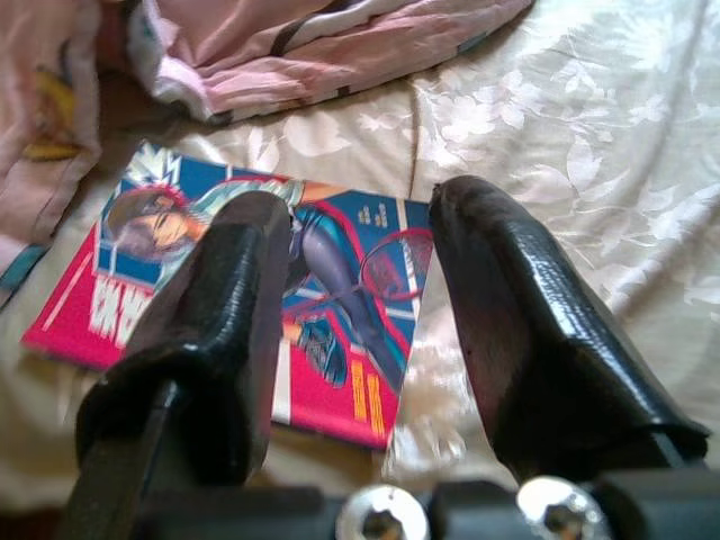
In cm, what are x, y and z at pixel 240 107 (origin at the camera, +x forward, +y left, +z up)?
(34.1, 8.8, 11.8)

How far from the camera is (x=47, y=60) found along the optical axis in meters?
0.278

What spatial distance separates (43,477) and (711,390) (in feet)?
1.249

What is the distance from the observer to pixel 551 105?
0.362 metres

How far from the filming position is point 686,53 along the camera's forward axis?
0.393 meters

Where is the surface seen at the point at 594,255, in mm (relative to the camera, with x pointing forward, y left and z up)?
(296, -156, 5)

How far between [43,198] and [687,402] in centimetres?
40.7

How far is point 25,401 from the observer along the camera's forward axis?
25.1 centimetres

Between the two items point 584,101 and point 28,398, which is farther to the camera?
point 584,101

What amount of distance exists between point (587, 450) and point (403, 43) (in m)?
0.353

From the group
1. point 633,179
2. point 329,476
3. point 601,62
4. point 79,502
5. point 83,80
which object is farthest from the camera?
point 601,62

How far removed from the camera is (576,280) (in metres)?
0.062

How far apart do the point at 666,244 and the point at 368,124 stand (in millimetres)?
225

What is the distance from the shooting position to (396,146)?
33.9cm

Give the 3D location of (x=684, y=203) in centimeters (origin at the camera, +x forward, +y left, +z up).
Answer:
(31.6, -23.1, 4.2)

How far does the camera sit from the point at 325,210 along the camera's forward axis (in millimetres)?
294

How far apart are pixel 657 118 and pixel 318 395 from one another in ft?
1.113

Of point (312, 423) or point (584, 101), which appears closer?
point (312, 423)

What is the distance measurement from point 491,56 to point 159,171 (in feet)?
0.938

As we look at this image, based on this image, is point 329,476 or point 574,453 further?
point 329,476

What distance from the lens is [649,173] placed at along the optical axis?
0.330 meters

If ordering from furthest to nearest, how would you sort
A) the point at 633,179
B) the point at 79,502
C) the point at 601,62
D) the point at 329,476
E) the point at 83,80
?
the point at 601,62 > the point at 633,179 > the point at 83,80 > the point at 329,476 > the point at 79,502

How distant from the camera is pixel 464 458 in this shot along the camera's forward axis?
0.231 metres
